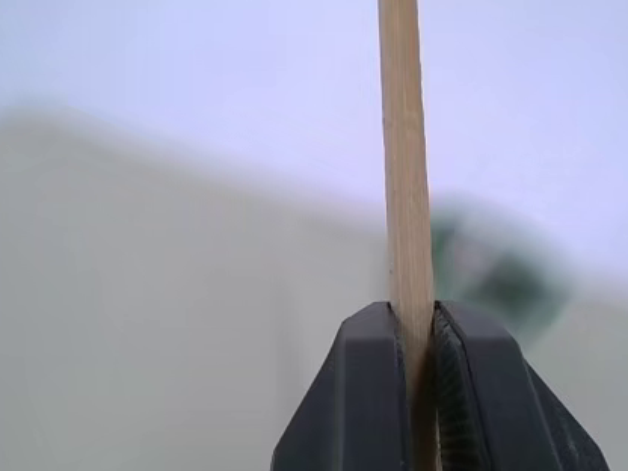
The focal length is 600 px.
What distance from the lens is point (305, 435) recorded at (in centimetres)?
6.5

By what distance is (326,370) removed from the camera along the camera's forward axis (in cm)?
7.3

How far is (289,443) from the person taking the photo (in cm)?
6.5

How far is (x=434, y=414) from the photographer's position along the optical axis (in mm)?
87

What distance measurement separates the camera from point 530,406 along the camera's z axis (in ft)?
0.212

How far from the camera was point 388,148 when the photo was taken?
0.100m

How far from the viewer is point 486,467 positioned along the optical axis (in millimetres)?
59

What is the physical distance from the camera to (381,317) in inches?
3.33

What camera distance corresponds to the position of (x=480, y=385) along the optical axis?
0.220 feet
